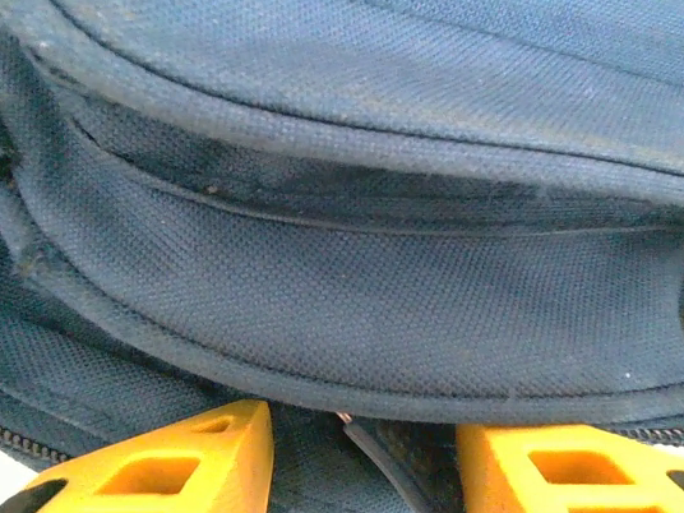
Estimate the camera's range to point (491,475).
7.1 cm

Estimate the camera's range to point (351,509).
9.5 cm

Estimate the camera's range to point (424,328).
7.7 cm

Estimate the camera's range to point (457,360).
7.7 cm

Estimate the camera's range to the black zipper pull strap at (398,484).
8.7 cm

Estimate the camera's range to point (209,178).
7.2 cm

